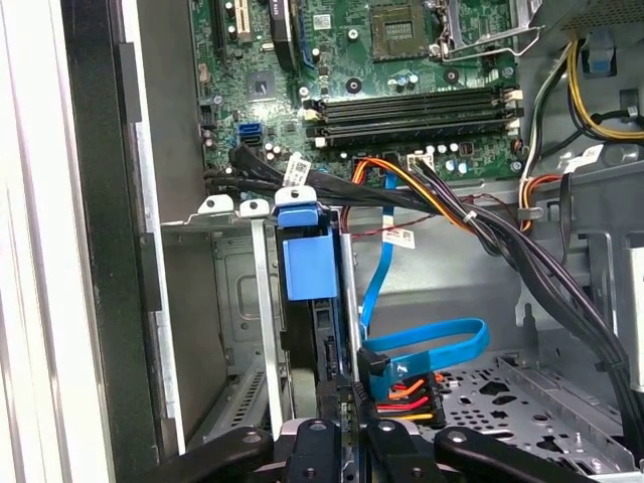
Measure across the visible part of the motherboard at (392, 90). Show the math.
Physical size ≈ 24.2 cm
Opposite edges: (198, 90), (519, 90)
Size in pixels = 519 − 198 = 321 px
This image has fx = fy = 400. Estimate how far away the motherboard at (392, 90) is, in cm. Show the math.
Distance = focal length × physical size / size in pixels = 400 × 24.2 / 321 = 30.2 cm
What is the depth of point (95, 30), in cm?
15.3
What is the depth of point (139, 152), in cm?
16.0
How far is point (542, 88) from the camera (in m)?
0.30
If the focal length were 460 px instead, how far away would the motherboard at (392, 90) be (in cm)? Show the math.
Distance = focal length × physical size / size in pixels = 460 × 24.2 / 321 = 34.7 cm
